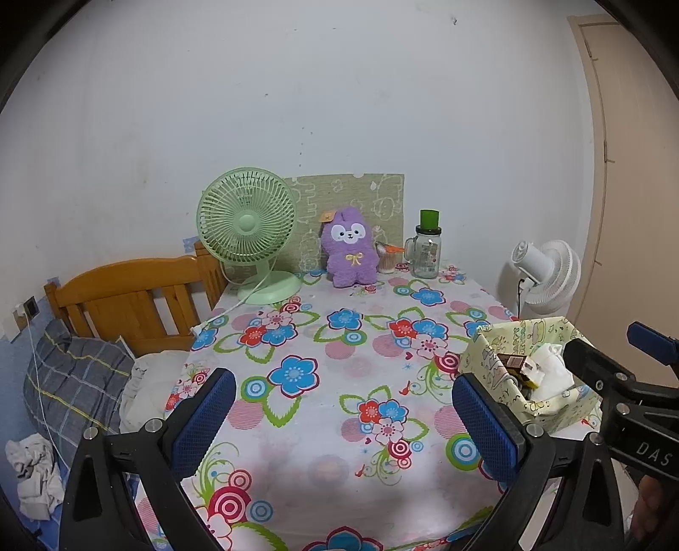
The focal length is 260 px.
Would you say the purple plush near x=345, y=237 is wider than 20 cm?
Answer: no
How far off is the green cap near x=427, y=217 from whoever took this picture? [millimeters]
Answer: 651 mm
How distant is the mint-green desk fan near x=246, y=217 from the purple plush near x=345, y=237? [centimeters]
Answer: 28.1 cm
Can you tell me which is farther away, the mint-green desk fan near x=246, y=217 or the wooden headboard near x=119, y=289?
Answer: the wooden headboard
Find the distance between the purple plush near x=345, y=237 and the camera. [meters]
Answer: 0.680 m
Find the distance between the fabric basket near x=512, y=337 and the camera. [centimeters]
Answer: 33.7 cm
